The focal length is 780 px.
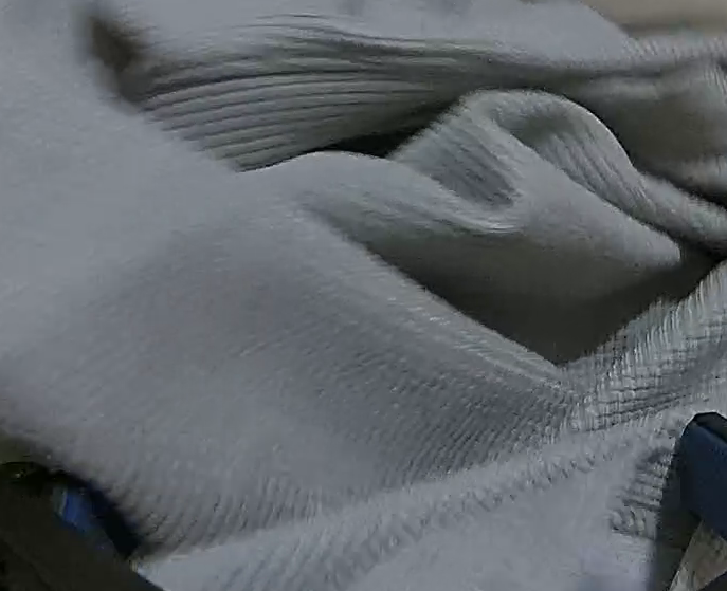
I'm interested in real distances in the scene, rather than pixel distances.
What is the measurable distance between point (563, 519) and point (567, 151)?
0.079m

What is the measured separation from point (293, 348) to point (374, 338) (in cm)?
1.3

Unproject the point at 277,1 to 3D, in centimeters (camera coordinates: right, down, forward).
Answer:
(-1.8, -5.9, 15.0)

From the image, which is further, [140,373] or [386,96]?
[386,96]

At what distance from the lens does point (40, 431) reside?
0.096 meters

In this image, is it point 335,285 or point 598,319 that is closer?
point 335,285

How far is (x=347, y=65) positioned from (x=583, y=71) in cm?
5.2

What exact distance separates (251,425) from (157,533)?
0.021m

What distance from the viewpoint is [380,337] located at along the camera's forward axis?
0.121 m

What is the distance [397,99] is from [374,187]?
1.12 inches

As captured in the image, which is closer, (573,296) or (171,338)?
(171,338)

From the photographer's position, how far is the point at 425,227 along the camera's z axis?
0.131 m

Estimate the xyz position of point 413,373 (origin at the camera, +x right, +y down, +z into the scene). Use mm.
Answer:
(8, 12, 123)

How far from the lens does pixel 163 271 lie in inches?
4.23

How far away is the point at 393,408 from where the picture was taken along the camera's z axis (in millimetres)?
123

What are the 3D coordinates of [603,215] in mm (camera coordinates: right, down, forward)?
(49, -16, 154)

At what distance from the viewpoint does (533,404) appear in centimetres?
13.1

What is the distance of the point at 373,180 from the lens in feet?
0.435

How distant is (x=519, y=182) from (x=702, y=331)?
0.045 metres

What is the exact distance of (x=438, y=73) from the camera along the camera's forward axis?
15.0 centimetres

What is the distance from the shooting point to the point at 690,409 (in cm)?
13.5
